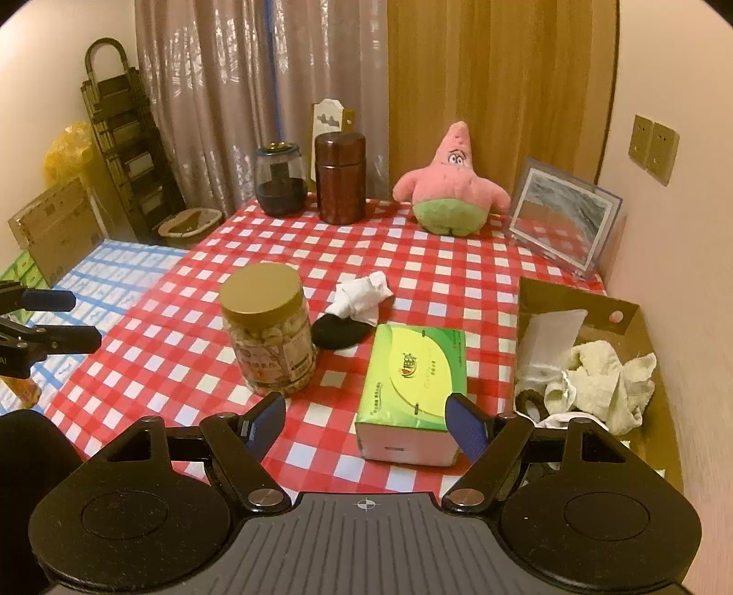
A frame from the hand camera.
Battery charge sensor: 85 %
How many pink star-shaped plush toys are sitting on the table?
Just one
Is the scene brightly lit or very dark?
Brightly lit
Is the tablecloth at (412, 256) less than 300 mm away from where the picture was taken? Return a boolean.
false
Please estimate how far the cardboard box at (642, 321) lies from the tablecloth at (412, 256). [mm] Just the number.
421
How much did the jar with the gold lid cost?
Can't tell from the photo
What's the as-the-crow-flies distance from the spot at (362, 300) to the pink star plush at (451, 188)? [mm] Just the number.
316
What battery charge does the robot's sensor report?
The sensor reports a battery charge of 85 %.
